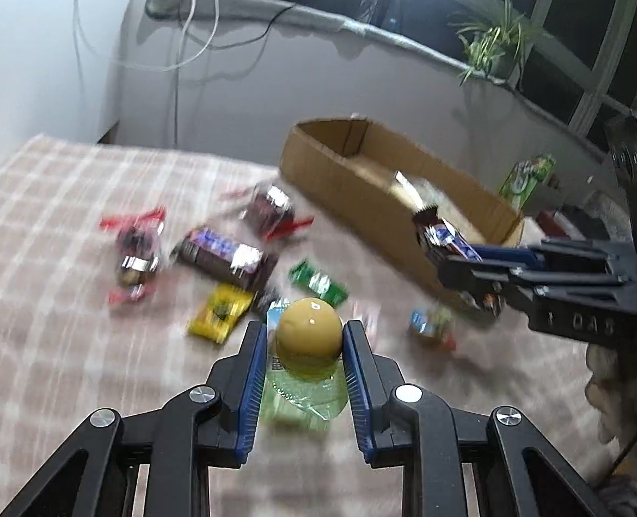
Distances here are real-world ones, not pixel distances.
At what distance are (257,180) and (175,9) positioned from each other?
0.48m

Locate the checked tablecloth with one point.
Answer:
(12,346)

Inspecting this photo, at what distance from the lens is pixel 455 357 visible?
24.3cm

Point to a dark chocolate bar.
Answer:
(224, 256)

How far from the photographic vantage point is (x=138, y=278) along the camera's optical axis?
0.19m

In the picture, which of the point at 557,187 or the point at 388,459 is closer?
the point at 388,459

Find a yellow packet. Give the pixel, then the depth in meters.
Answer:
(218, 312), 0.205 meters

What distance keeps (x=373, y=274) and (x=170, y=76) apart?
0.62 m

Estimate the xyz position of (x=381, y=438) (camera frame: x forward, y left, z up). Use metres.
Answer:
(0.068, -0.015, -0.041)

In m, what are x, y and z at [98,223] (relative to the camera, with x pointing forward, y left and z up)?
(0.234, 0.182, 0.028)

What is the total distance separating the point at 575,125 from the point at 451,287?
2273 millimetres

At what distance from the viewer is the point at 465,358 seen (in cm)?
24.5

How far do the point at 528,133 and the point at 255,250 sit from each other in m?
0.94

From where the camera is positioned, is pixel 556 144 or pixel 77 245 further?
pixel 556 144

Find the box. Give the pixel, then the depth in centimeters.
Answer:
(349, 176), 29.6 centimeters

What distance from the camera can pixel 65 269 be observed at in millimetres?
191

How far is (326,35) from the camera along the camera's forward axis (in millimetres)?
590

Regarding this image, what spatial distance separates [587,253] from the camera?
0.16 metres

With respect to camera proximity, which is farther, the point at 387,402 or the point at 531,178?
the point at 531,178

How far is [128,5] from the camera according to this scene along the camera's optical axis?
0.45m

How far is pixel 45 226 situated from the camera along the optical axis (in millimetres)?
210

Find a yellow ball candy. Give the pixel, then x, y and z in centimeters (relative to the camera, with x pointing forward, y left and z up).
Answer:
(310, 332), at (10.9, 0.3, -2.5)
